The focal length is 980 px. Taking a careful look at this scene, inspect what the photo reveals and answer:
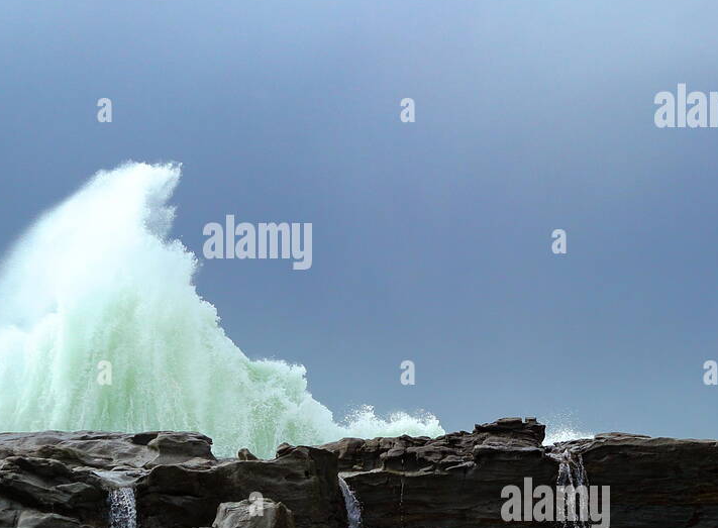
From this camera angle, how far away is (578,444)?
26205mm

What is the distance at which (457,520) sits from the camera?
82.5 feet

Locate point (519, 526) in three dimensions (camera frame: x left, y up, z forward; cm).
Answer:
(-402, -665, 2523)

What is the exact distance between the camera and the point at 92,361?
40.3m

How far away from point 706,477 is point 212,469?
12403 mm

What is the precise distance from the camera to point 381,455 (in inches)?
1031

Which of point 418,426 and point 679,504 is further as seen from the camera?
point 418,426

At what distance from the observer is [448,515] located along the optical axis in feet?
82.5

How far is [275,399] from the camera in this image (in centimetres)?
4286

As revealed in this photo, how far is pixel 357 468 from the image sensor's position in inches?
1024

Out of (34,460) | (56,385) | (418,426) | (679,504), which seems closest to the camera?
(34,460)

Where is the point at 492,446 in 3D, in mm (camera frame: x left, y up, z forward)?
(-3463, -4813, 26178)

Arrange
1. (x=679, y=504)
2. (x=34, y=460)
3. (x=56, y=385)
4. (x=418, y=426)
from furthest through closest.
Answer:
(x=418, y=426), (x=56, y=385), (x=679, y=504), (x=34, y=460)

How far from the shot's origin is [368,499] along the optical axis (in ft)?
82.2

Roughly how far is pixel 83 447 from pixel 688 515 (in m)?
16.8

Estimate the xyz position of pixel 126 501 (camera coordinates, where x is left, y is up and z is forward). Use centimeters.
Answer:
(536, -550, 2219)

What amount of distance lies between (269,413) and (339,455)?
54.3 ft

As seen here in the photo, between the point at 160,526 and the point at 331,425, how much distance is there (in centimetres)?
2163

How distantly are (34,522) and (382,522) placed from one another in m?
8.98

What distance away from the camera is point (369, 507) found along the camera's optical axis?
25051 millimetres

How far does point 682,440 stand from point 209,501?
39.7 feet

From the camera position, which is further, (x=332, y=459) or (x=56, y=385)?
(x=56, y=385)
